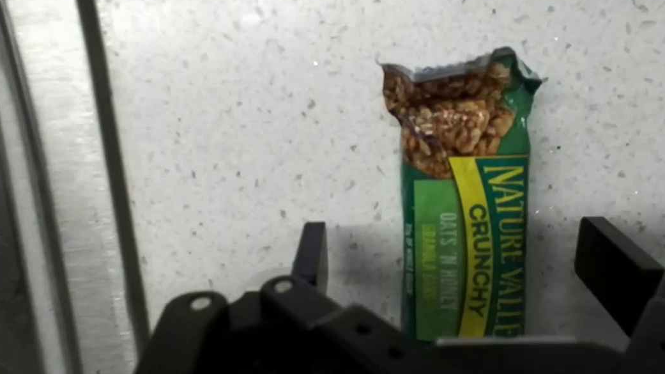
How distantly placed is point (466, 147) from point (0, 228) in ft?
1.082

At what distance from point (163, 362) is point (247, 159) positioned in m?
0.095

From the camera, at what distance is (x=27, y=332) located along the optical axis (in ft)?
1.123

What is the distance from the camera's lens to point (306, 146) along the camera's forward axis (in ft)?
0.568

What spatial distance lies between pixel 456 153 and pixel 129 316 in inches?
5.53

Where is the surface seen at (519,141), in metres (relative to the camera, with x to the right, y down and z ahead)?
(0.057, -0.014, 0.140)

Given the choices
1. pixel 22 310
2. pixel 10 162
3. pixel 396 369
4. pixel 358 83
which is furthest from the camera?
pixel 22 310

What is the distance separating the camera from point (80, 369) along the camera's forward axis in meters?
0.195

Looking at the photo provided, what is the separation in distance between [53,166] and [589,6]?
8.03 inches

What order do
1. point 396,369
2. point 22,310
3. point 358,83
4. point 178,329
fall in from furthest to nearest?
point 22,310, point 358,83, point 178,329, point 396,369

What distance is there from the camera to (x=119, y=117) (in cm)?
18.2

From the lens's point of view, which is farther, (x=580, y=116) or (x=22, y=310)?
(x=22, y=310)

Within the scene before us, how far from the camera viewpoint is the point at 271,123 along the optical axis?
174 millimetres

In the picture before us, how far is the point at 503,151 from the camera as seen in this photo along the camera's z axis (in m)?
0.141

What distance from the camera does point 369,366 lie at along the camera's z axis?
8.2 centimetres

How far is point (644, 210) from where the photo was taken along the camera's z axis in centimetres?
15.9

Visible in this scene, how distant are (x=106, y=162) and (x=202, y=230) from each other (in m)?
0.044

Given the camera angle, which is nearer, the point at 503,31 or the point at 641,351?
the point at 641,351

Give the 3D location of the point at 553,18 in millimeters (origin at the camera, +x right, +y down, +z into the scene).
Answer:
(76, -57, 156)

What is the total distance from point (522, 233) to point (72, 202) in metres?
0.166

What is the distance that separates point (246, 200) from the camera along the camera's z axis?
0.179m

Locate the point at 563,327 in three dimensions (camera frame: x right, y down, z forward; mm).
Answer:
(85, 52, 167)

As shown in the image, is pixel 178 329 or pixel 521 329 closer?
pixel 178 329
